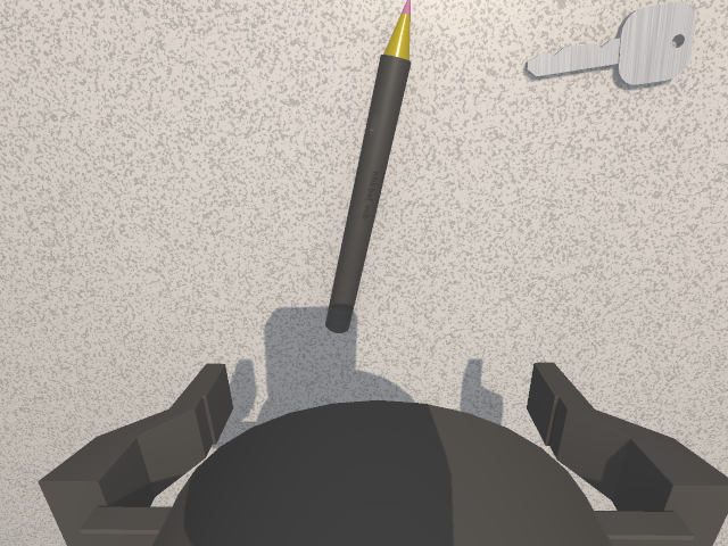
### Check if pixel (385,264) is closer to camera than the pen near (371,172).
No

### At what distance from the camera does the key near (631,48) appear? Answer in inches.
5.2 inches or so.

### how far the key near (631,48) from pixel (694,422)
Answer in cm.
Roughly 17.4 centimetres.

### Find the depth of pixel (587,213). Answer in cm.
It's 15.6 centimetres away.

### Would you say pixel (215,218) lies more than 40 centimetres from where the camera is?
No

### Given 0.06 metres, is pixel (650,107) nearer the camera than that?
No

